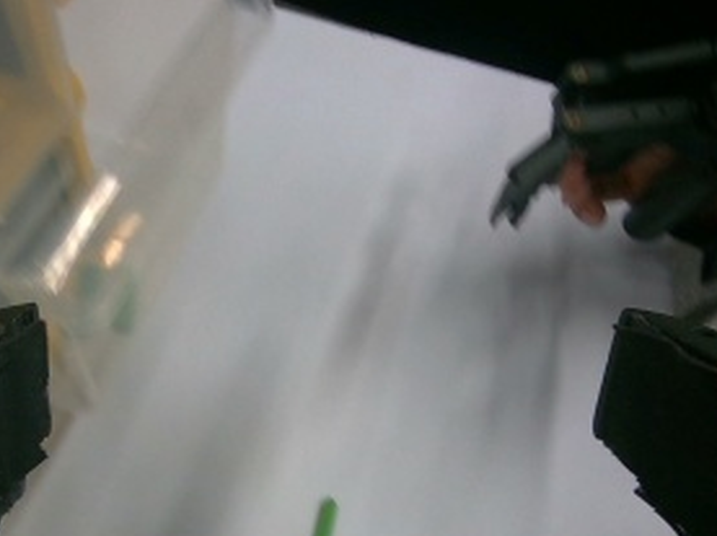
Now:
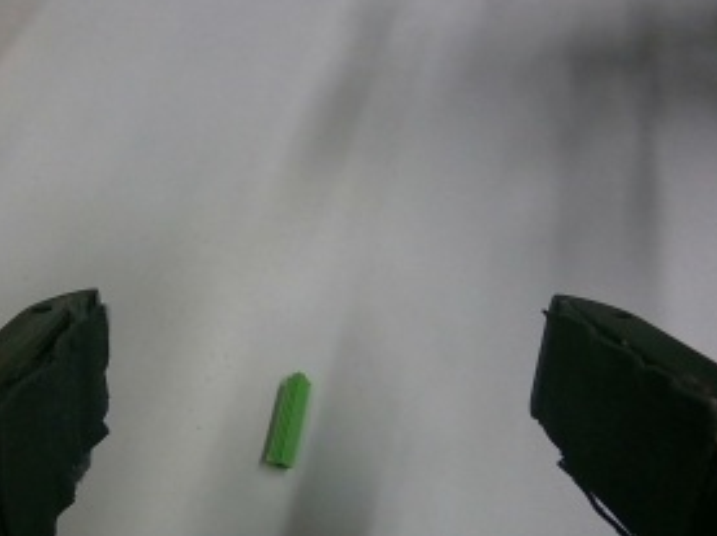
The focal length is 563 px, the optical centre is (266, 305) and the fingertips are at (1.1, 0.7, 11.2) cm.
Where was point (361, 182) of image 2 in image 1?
[367, 374]
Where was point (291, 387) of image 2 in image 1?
[325, 505]
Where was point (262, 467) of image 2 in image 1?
out of view
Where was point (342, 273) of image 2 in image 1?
[355, 434]
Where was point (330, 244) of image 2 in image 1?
[348, 415]
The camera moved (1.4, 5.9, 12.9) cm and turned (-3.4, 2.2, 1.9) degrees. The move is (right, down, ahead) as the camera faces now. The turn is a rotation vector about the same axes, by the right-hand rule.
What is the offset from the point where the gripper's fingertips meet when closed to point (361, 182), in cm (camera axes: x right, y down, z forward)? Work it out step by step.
Same point in image 1: (367, 374)
Lens distortion: small
Without the rotation = (367, 374) rotated by (3.4, -2.2, -1.9) degrees = (346, 337)
Disparity in y = 337 − 182 = 155 px
Pixels from centre = 337 − 305 = 32 px
Depth = (focal length × move down − pixels from centre × move ahead) ÷ disparity = (563 × 5.9 − 32 × 12.9) ÷ 155 = (3321.7 − 412.8) ÷ 155 = 2908.9 ÷ 155 = 18.8 cm
Right of the camera = (x − centre x) × depth ÷ focal length = (361 − 266) × 18.8 ÷ 563 = 3.2 cm
Down from the camera = (y − centre y) × depth ÷ focal length = (182 − 305) × 18.8 ÷ 563 = -4.1 cm
From the fingertips = (right, down, depth) − fingertips = (3.2, -4.1, 18.8) − (1.1, 0.7, 11.2) = (2.1, -4.8, 7.6) cm
Would closing now pinch that exact spot? no
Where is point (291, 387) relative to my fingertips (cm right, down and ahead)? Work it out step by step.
Same point in image 1: (325, 505)
Lens distortion: small
Without the rotation = (325, 505) rotated by (3.4, -2.2, -1.9) degrees = (308, 466)
Disparity in y = 466 − 387 = 79 px
Pixels from centre = 466 − 305 = 161 px
Depth = (focal length × move down − pixels from centre × move ahead) ÷ disparity = (563 × 5.9 − 161 × 12.9) ÷ 79 = (3321.7 − 2076.9) ÷ 79 = 1244.8 ÷ 79 = 15.8 cm
Right of the camera = (x − centre x) × depth ÷ focal length = (291 − 266) × 15.8 ÷ 563 = 0.7 cm
Down from the camera = (y − centre y) × depth ÷ focal length = (387 − 305) × 15.8 ÷ 563 = 2.3 cm
From the fingertips = (right, down, depth) − fingertips = (0.7, 2.3, 15.8) − (1.1, 0.7, 11.2) = (-0.4, 1.6, 4.6) cm
Would closing now pinch that exact spot? no
